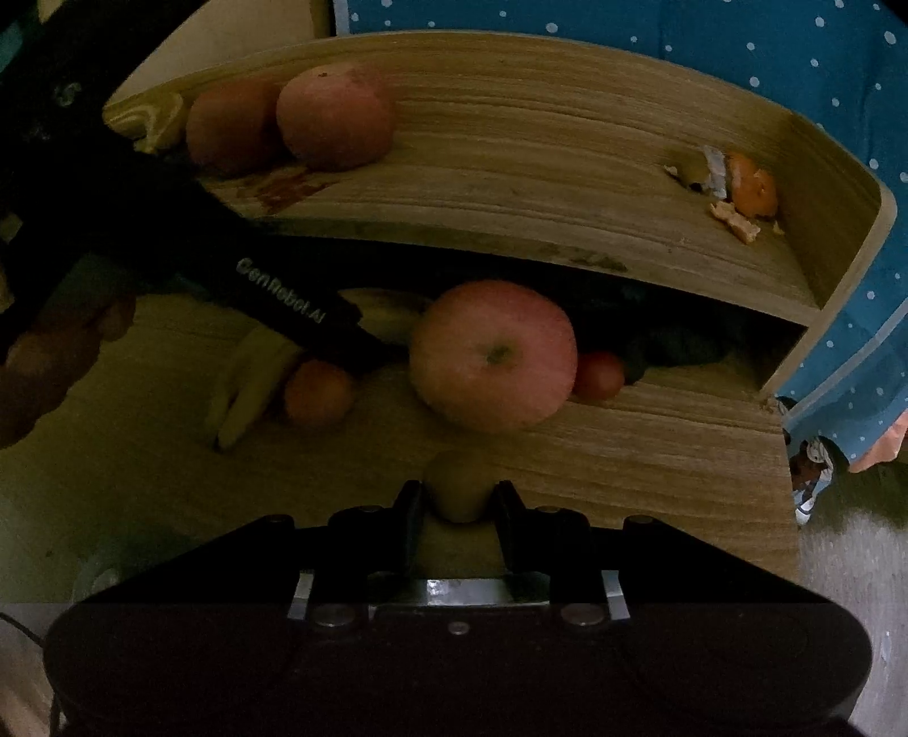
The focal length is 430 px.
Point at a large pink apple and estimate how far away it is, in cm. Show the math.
Location: (493, 351)
Endpoints: (412, 340), (575, 372)
Span in pixels = √((575 − 412)² + (372 − 340)²) = 166 px
Real span ≈ 6.3 cm
Depth = focal length × real span ÷ span in pixels = 430 × 6.3 ÷ 166 = 16.3 cm
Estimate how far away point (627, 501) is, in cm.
16.7
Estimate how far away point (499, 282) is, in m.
0.160
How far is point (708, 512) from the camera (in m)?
0.162
